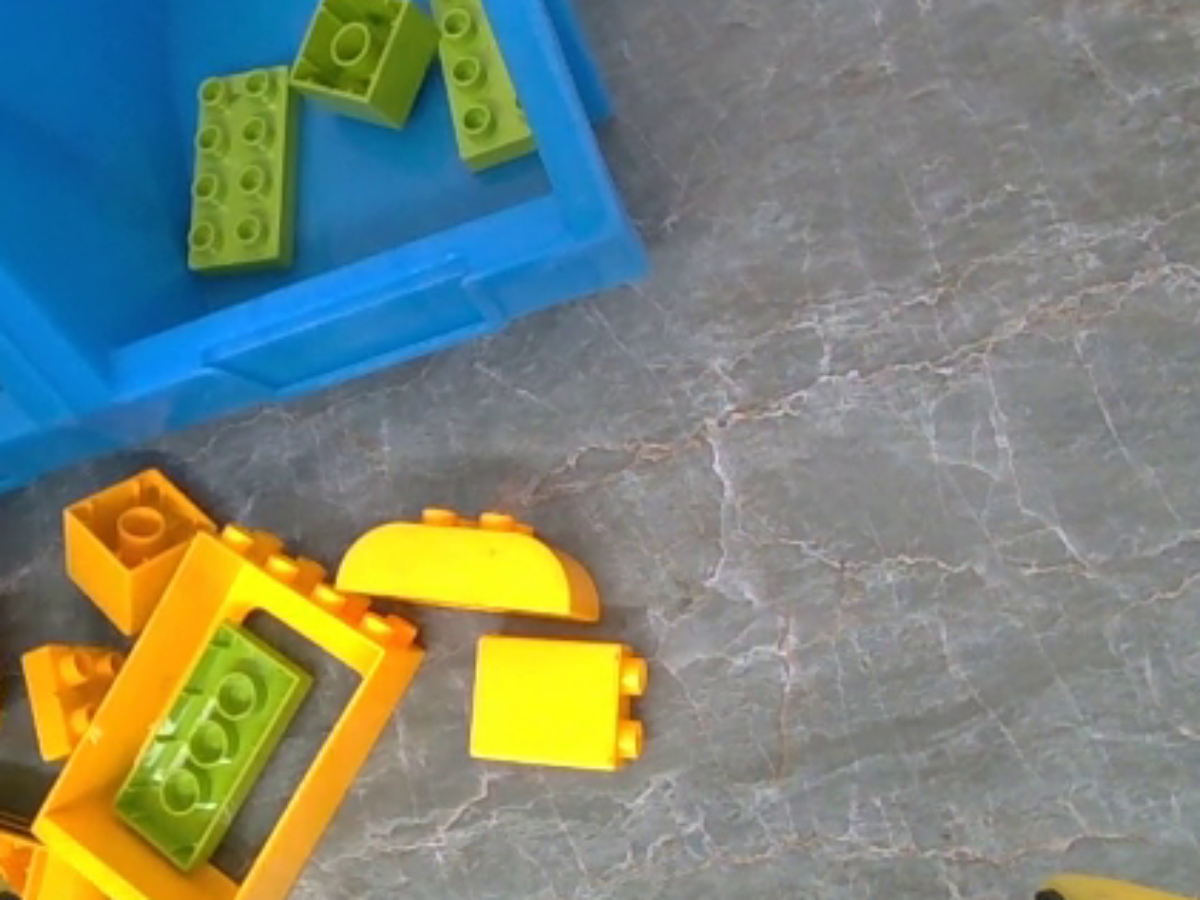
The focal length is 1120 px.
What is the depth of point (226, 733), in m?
0.315
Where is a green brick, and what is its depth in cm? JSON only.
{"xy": [212, 739], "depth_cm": 32.1}
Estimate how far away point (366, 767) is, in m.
0.313
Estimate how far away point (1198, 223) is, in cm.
27.0
